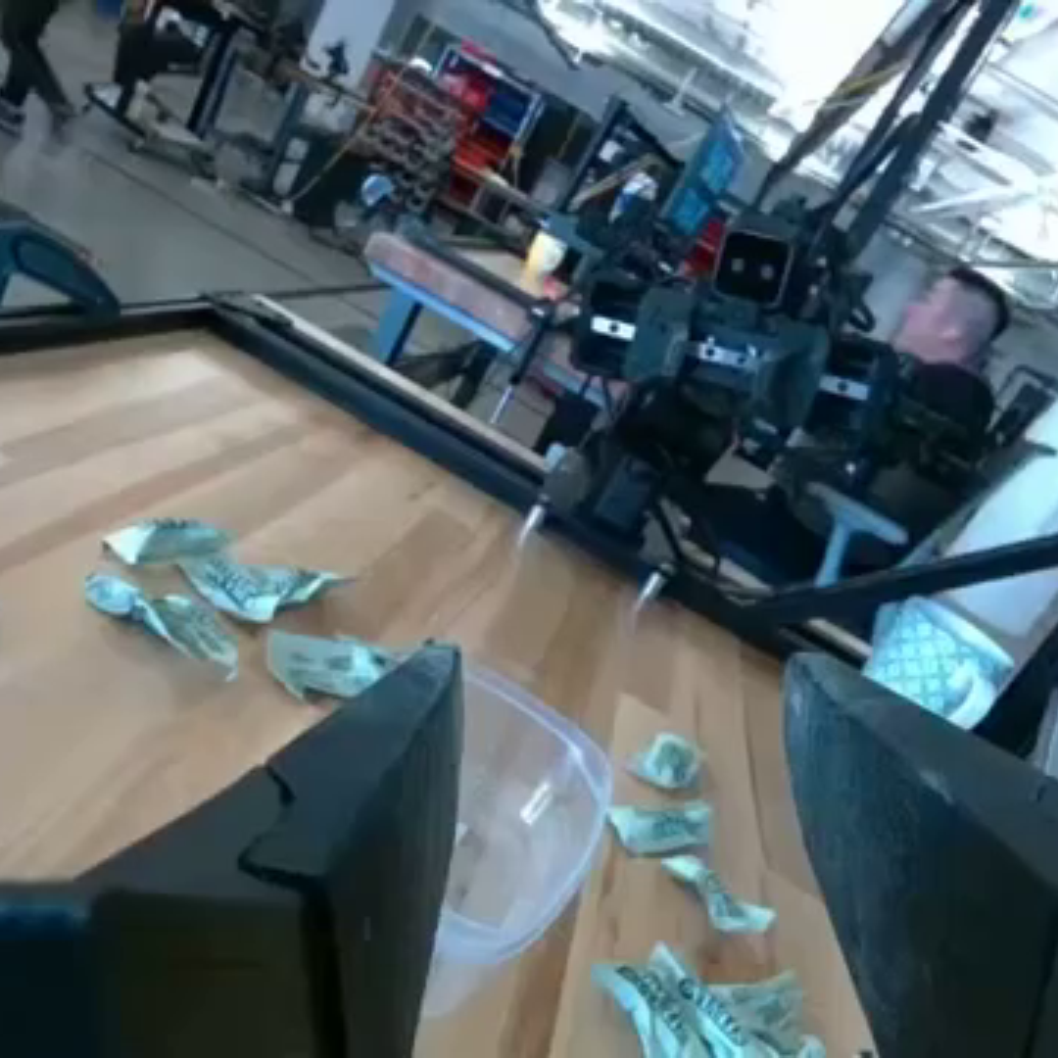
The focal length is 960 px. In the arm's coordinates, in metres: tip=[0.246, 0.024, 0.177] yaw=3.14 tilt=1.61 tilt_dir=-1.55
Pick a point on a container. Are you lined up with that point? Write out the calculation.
Container: at (515, 883)
Going straight down, the gripper lands: below the image
Offset right in the image: about 0.065 m
Offset up in the image: about 0.211 m
Image right, in the arm's axes = (cos(yaw), sin(yaw)) = (cos(3.14), sin(3.14)) = (-1.000, 0.002)
Image up, in the arm's axes = (-sin(yaw), cos(yaw)) = (-0.002, -1.000)
Move = offset right * image right + offset up * image up = 0.065 * (-1.000, 0.002) + 0.211 * (-0.002, -1.000) = (-0.065, -0.211) m
Target = tip + move = (0.246, 0.024) + (-0.065, -0.211) = (0.181, -0.187) m
Distance to move = sqrt((-0.065)^2 + (-0.211)^2) = 0.221 m
Lined up (within 0.02 m)? 0.221 >= 0.02, so no
